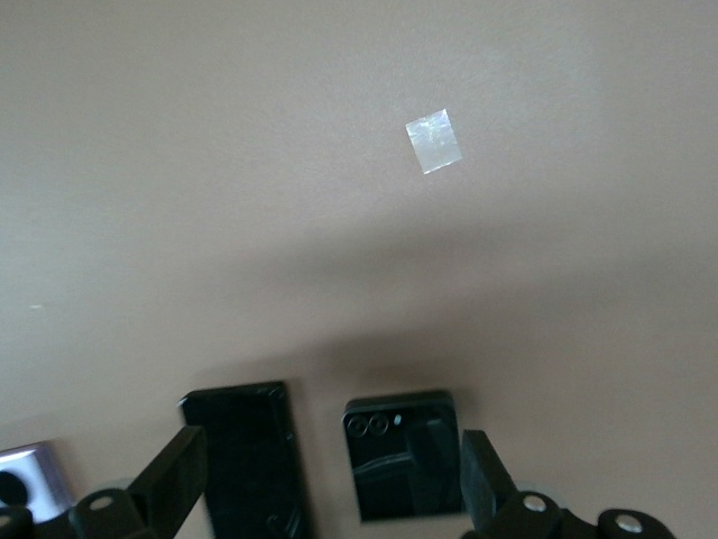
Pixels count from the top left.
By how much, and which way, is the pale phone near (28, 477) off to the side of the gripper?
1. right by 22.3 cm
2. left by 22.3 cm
2
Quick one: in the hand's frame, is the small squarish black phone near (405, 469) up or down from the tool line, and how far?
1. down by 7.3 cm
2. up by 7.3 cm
1
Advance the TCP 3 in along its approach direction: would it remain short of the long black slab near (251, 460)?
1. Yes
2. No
1
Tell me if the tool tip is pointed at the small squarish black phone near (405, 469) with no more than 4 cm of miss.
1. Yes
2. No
2
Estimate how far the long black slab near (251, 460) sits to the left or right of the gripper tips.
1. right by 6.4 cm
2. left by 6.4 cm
2
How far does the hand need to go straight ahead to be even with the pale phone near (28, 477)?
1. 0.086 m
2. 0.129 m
2
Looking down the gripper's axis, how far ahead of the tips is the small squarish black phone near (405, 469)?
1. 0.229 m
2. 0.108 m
2
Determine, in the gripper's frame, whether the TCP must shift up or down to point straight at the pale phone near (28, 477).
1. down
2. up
1
